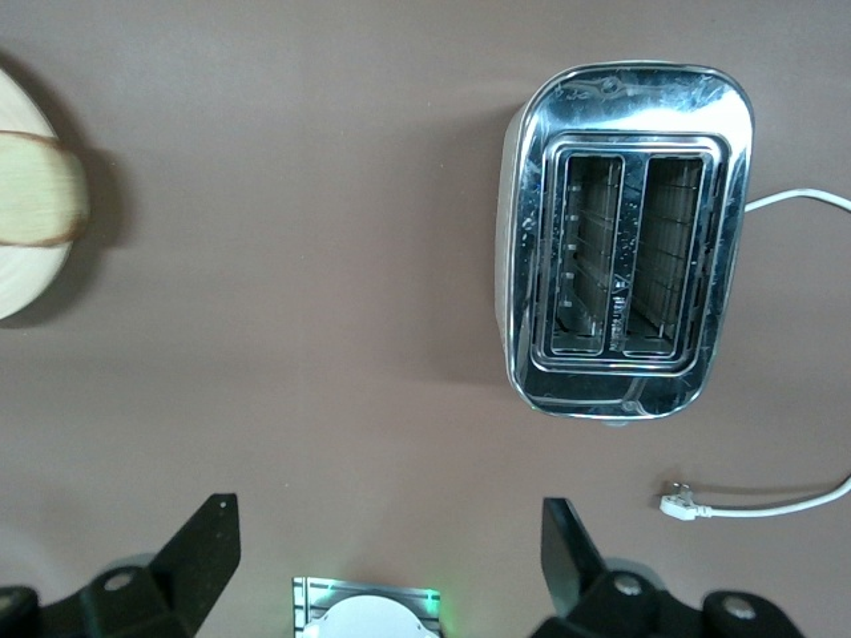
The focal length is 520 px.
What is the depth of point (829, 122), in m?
0.484
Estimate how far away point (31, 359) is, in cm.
60.4
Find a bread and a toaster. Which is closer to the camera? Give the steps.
Bread: at (40, 186), depth ~ 51.4 cm
Toaster: at (624, 239), depth ~ 34.7 cm
Depths: 34.7 < 51.4
Answer: toaster
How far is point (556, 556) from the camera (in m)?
0.129
